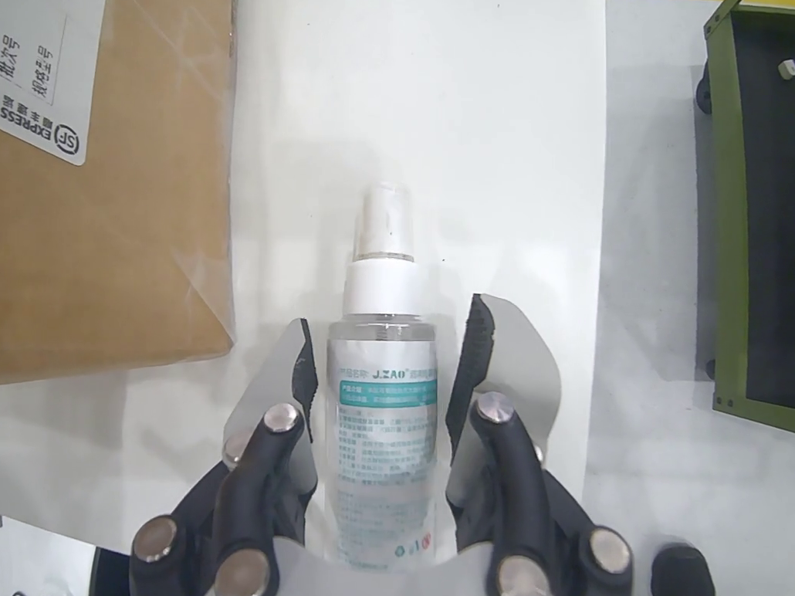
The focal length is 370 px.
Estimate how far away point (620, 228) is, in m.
0.688
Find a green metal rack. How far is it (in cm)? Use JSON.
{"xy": [746, 103], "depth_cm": 54.5}
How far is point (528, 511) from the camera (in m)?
0.066
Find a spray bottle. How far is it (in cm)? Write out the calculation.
Location: (379, 351)
Edges: (328, 377), (436, 377)
Span in pixels = 436 - 328 = 108 px
True span ≈ 3.5 cm
Distance = focal length × true span / span in pixels = 370 × 3.5 / 108 = 12.0 cm
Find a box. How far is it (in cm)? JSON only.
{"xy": [46, 264], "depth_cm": 8.7}
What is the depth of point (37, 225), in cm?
8.5
